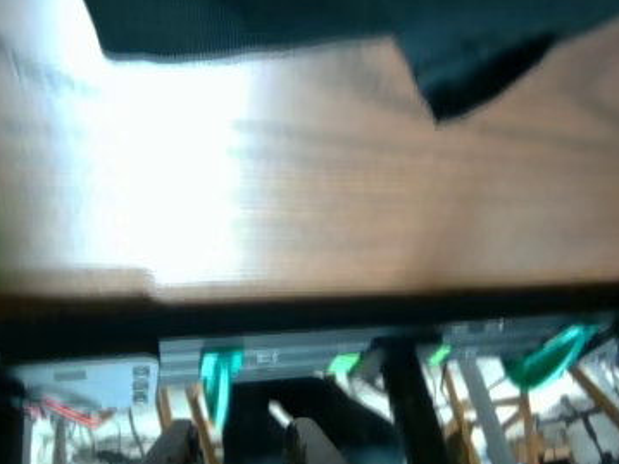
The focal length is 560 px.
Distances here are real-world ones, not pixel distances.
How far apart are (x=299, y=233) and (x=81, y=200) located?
99 mm

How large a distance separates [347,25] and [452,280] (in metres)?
0.203

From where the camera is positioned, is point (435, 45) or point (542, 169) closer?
point (435, 45)

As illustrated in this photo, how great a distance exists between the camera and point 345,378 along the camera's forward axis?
0.362m

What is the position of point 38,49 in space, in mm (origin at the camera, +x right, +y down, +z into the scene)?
(-78, -53, 154)

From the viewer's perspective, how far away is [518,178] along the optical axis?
0.864ft

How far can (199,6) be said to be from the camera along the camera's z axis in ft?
0.487

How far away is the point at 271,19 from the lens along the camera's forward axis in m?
0.157

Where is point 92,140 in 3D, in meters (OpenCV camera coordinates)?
(-0.075, -0.031, 0.186)

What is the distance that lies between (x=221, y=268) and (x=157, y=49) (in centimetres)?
13.5

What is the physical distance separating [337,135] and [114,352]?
153 millimetres

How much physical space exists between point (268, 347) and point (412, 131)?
14.7 centimetres

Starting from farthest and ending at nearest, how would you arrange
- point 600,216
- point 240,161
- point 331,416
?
point 331,416
point 600,216
point 240,161

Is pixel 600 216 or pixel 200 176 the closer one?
pixel 200 176

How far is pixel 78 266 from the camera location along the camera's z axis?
244 mm

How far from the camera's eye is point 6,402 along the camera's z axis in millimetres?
253

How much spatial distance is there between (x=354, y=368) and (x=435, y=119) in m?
0.187

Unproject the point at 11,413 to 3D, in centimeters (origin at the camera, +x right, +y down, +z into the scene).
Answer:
(-14.4, 8.8, 25.3)

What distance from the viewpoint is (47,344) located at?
260 mm

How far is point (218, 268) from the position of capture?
0.887ft

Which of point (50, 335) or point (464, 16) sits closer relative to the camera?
point (464, 16)

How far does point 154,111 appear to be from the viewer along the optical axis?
0.182 metres

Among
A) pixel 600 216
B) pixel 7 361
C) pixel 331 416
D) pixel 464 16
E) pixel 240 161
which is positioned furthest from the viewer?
pixel 331 416
